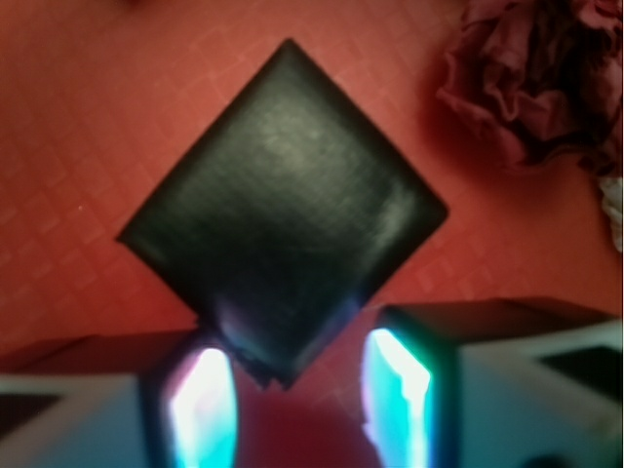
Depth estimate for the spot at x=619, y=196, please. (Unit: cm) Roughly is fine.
That's 7 centimeters.
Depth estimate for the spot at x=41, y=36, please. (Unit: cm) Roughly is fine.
That's 7 centimeters.
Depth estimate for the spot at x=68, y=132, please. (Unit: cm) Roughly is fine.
That's 7 centimeters.
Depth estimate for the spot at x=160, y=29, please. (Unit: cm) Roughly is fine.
That's 7 centimeters.
